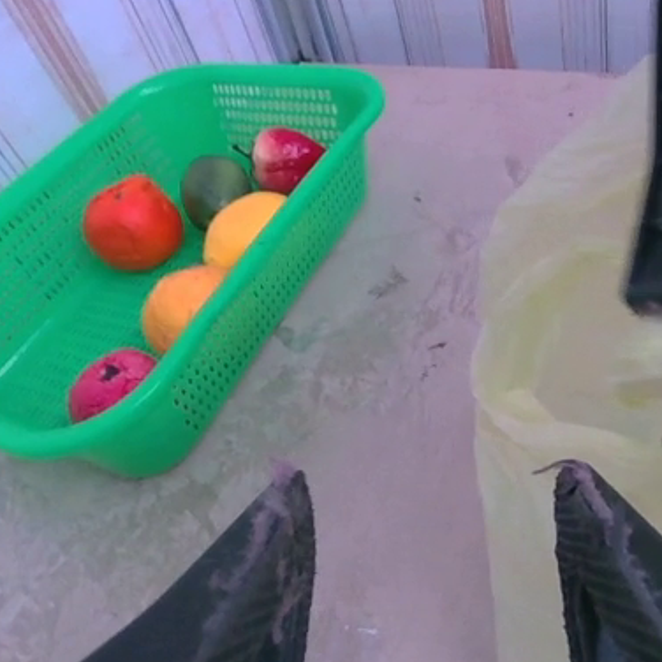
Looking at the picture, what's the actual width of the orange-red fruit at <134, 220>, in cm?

7.2 cm.

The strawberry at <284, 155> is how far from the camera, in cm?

58.0 cm.

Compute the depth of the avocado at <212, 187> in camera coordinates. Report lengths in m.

0.557 m.

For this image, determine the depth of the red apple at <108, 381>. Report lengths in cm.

40.9 cm.

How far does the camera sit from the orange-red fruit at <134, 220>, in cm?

54.1 cm.

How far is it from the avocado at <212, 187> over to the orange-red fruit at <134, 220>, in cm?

6.5 cm.

